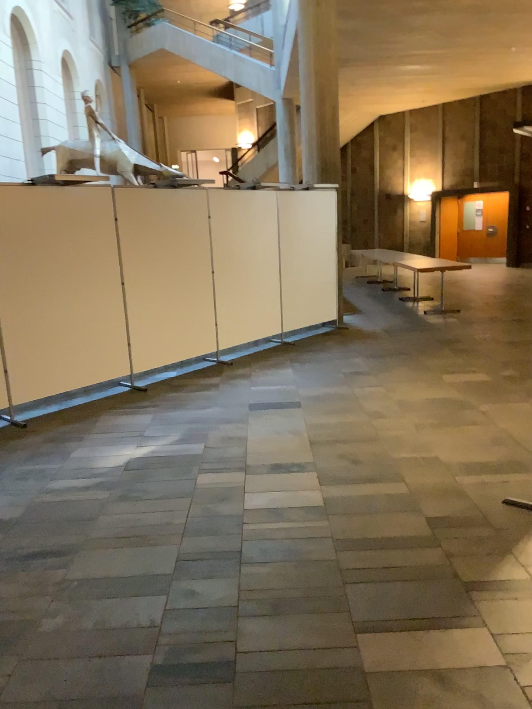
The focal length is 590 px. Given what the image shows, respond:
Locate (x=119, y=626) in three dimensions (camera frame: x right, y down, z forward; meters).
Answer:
(-0.58, 1.11, 2.33)

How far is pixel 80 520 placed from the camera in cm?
320

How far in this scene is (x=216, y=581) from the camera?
102 inches

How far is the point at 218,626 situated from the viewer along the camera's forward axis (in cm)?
231

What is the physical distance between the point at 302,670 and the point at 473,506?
1491mm

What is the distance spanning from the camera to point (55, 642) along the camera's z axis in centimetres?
226

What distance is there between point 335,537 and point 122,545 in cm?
106

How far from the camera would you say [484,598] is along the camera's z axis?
2398 millimetres

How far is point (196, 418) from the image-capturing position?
4852 millimetres

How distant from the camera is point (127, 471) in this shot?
382cm

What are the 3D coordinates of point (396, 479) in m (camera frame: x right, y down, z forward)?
(0.79, 0.79, 3.53)

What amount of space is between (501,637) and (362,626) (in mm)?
504

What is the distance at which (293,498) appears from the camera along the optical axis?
335 centimetres

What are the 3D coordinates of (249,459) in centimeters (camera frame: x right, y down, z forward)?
(-10, 76, 395)

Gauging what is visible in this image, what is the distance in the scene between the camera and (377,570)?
2619 millimetres
